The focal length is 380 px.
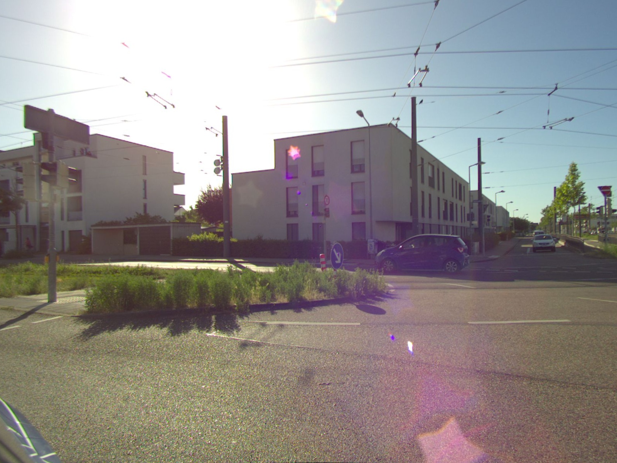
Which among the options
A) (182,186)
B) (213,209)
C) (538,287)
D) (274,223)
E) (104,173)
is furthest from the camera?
(182,186)

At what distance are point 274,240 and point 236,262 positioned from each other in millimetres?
6044

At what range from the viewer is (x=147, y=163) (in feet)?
158

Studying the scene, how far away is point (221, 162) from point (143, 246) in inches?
422

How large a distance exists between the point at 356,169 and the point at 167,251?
16.7 meters

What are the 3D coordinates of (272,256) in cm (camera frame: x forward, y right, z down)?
(2622, -243, 167)

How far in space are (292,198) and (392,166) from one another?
812 centimetres

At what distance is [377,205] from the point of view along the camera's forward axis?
2691cm

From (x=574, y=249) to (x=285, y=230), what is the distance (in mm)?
25746

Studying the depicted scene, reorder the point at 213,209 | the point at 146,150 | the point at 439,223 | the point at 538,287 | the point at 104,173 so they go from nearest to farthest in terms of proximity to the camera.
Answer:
the point at 538,287, the point at 213,209, the point at 439,223, the point at 104,173, the point at 146,150

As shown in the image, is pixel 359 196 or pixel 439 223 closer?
pixel 359 196

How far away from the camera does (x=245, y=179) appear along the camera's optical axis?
3198 centimetres

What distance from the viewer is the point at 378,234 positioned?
1094 inches

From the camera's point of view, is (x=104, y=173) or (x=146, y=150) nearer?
(x=104, y=173)

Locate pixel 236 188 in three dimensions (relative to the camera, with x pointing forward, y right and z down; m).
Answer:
(32.41, -6.01, -3.49)

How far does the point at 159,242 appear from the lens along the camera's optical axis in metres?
31.4

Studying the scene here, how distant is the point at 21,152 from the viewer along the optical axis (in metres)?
48.1

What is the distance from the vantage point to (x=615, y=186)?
24766mm

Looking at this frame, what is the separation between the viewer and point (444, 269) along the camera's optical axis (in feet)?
45.9

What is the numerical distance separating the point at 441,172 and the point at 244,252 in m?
25.1

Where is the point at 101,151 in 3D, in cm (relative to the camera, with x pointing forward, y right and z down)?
(4268, -2248, -850)

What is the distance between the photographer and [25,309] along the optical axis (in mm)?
8356

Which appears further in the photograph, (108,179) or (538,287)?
(108,179)
